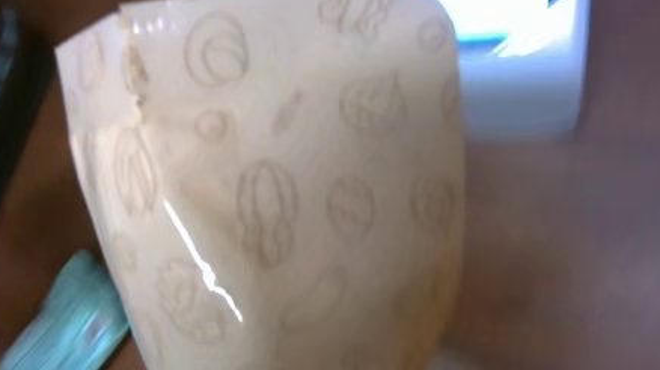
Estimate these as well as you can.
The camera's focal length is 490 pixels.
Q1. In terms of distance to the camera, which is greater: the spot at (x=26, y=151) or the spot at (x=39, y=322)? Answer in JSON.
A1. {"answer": "spot at (x=26, y=151)"}

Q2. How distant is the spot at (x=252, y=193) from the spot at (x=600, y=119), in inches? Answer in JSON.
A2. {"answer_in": 9.4}

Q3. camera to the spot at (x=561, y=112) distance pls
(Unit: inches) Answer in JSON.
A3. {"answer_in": 9.0}

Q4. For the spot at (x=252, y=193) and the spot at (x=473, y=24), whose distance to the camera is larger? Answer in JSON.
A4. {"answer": "spot at (x=473, y=24)"}

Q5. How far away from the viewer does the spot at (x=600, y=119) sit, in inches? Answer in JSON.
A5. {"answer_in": 10.0}

